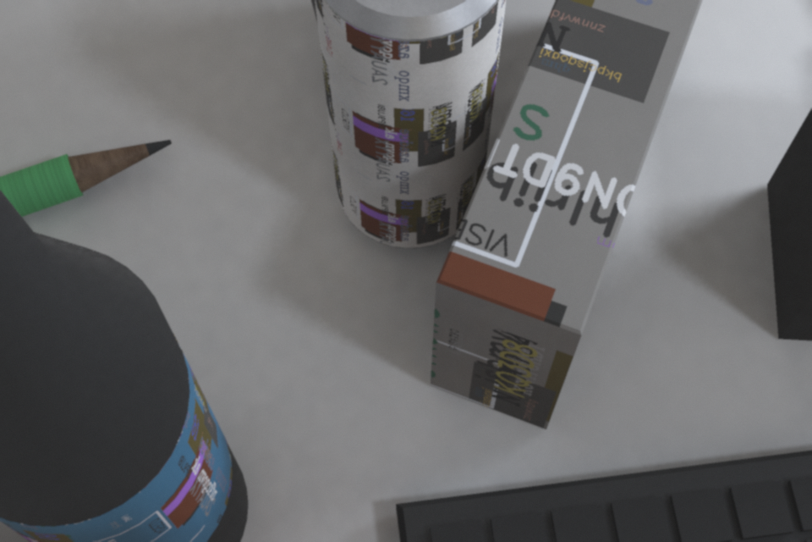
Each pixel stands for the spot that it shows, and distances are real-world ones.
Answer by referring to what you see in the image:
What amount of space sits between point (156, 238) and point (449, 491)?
5.45 inches

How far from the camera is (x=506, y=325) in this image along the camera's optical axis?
331 mm

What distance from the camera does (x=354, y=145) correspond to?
0.366 metres

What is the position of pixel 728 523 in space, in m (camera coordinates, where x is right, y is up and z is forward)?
(0.100, -0.078, 0.367)

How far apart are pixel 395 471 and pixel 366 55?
0.474ft

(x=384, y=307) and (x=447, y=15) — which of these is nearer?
(x=447, y=15)

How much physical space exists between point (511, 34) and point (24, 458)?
28.4cm

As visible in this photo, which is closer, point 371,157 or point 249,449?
point 371,157

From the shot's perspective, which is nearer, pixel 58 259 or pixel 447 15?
pixel 58 259

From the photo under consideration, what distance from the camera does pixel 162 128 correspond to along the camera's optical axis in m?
0.445

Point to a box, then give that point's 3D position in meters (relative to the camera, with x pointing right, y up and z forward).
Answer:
(553, 201), at (0.041, 0.019, 0.332)

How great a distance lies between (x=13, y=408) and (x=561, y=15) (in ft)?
0.676

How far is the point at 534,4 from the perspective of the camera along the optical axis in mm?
468

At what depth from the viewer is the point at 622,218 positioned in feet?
1.084

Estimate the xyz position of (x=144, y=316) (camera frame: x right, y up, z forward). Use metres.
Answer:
(-0.056, -0.010, 0.255)

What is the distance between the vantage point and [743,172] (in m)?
0.437

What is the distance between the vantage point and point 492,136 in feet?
1.455

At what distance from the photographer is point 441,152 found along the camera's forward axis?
1.185ft
